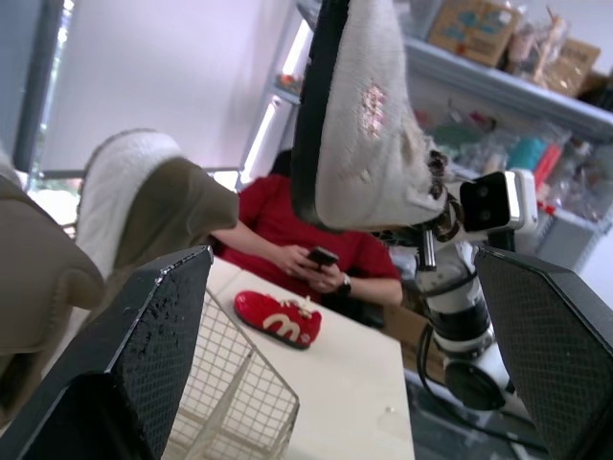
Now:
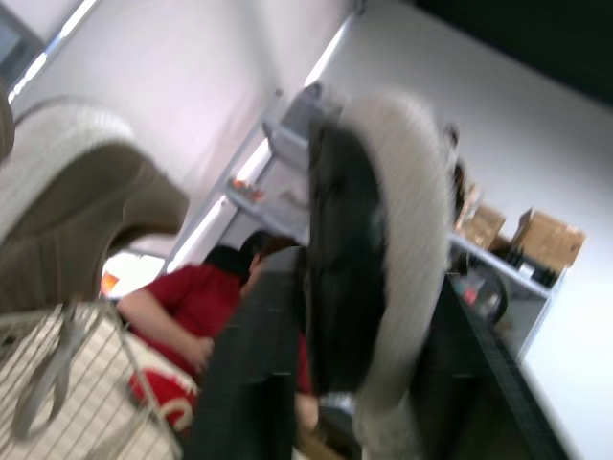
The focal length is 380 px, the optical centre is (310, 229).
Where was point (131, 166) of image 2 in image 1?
[182, 186]
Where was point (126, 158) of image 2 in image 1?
[177, 178]
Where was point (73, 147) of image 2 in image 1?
[133, 183]
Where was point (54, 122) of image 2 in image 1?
[111, 164]
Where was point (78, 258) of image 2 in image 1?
hidden
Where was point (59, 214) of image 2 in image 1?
[143, 241]
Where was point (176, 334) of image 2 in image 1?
[263, 246]
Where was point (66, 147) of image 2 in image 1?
[128, 185]
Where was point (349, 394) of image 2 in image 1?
on the gripper
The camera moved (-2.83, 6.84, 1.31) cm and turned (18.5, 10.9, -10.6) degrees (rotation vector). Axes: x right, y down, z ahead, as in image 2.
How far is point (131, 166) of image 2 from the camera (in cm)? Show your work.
Match in image 1: (182, 186)
Lens distortion: small
Corrected for the turn = (182, 186) rotated by (-18.5, -10.9, 10.6) degrees = (93, 279)
Shift in y = 279 - 166 = 113 px
Pixels from centre = 279 - 229 = 50 px
Depth = (focal length * move down - pixels from centre * move ahead) / shift = (380 * 6.84 - 50 * 1.31) / 113 = (2599.2 - 65.5) / 113 = 2533.7 / 113 = 22.4 cm
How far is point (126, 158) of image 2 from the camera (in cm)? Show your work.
Match in image 1: (177, 178)
Lens distortion: small
Corrected for the turn = (177, 178) rotated by (-18.5, -10.9, 10.6) degrees = (90, 269)
Shift in y = 269 - 158 = 111 px
Pixels from centre = 269 - 229 = 40 px
Depth = (focal length * move down - pixels from centre * move ahead) / shift = (380 * 6.84 - 40 * 1.31) / 111 = (2599.2 - 52.4) / 111 = 2546.8 / 111 = 22.9 cm
